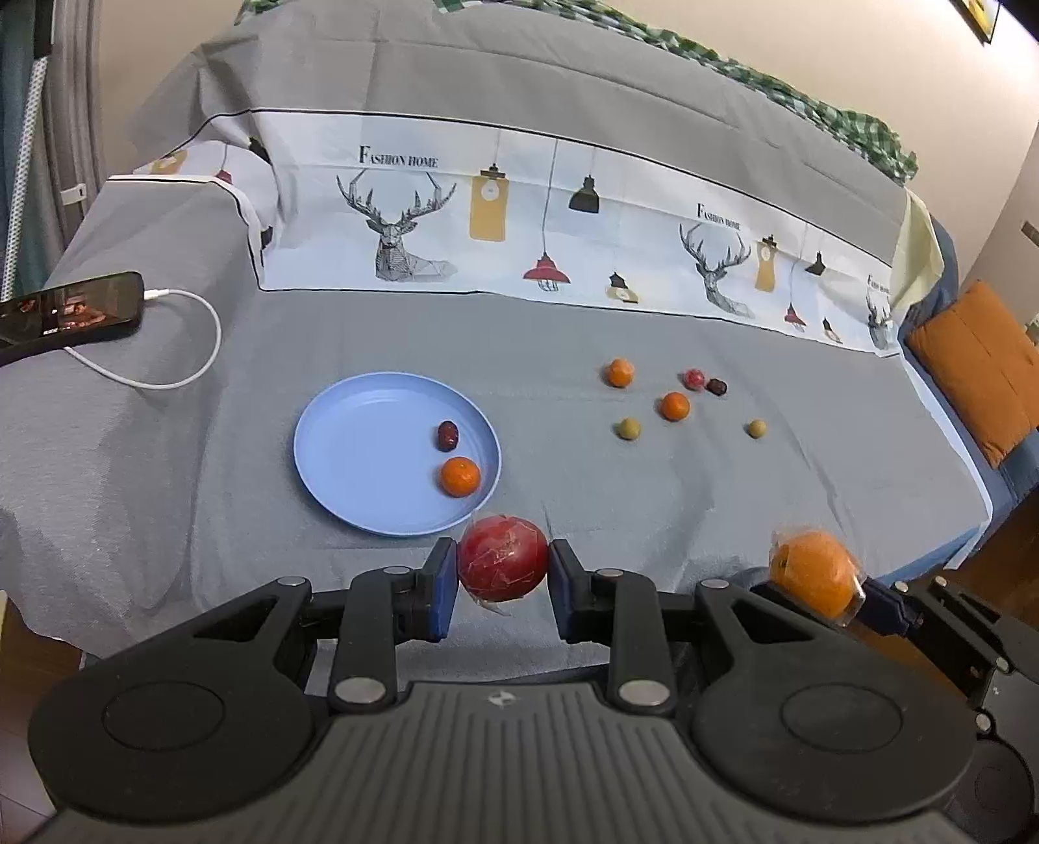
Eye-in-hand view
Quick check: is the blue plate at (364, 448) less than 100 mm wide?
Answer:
no
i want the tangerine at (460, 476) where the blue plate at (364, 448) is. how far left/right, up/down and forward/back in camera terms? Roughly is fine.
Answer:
94 mm left; 24 mm up; 17 mm forward
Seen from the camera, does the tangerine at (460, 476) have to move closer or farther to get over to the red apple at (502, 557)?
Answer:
closer
